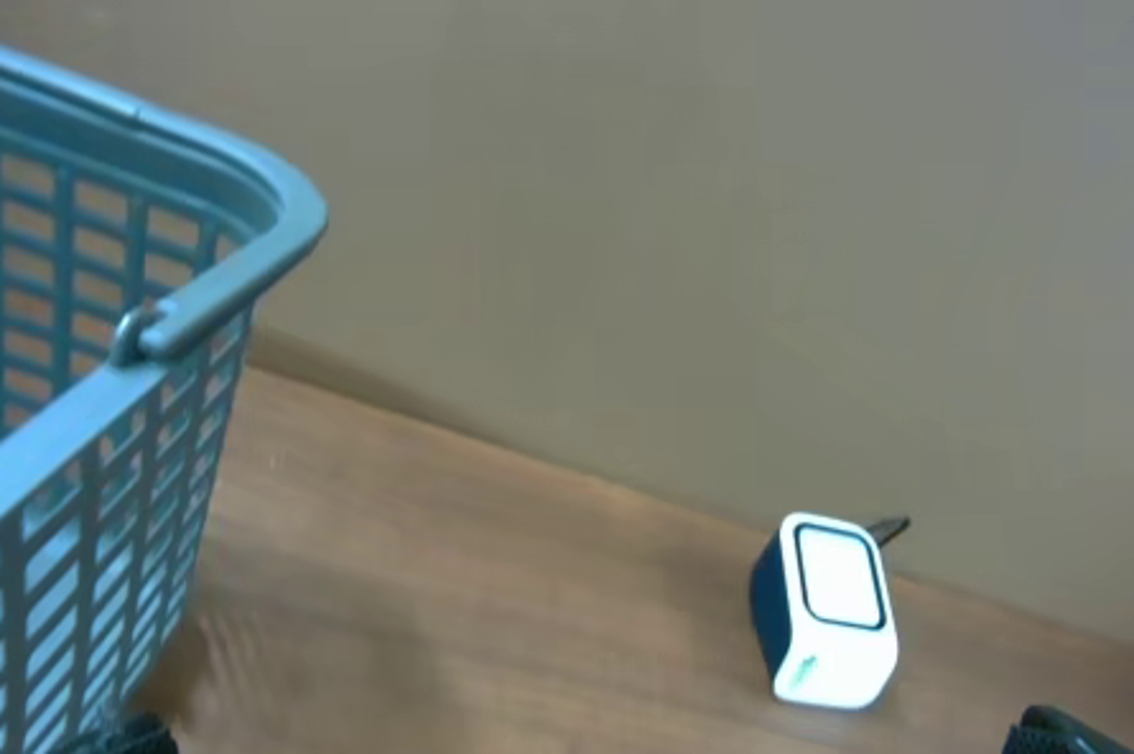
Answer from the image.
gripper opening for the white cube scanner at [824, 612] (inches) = 3.9
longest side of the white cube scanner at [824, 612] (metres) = 0.145
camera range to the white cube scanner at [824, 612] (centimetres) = 59.3
